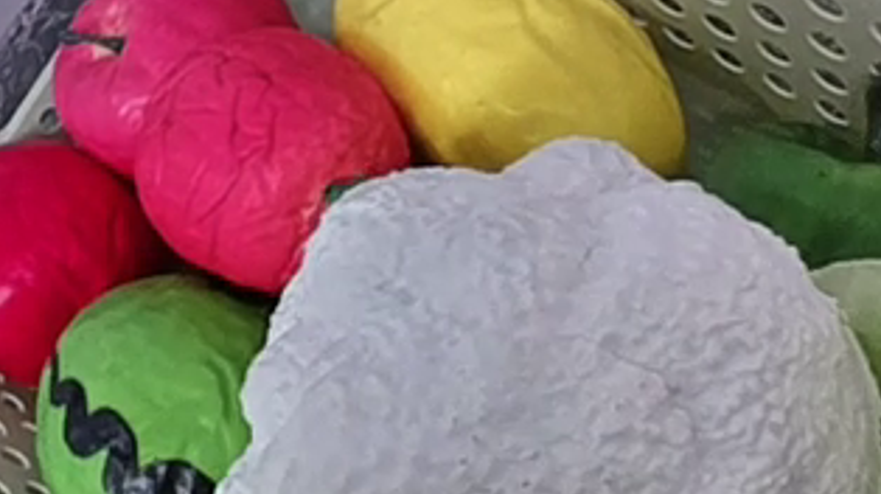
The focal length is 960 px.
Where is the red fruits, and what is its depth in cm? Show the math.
Location: (267, 150)
Opposite edges: (167, 240), (350, 58)
Size in pixels = √((350 − 167)² + (240 − 58)²) = 258 px
Actual size ≈ 6.2 cm
Distance from the camera = focal length × actual size / size in pixels = 960 × 6.2 / 258 = 23.1 cm
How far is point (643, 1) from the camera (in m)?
0.227
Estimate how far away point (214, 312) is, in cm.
21.7
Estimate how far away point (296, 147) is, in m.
0.211
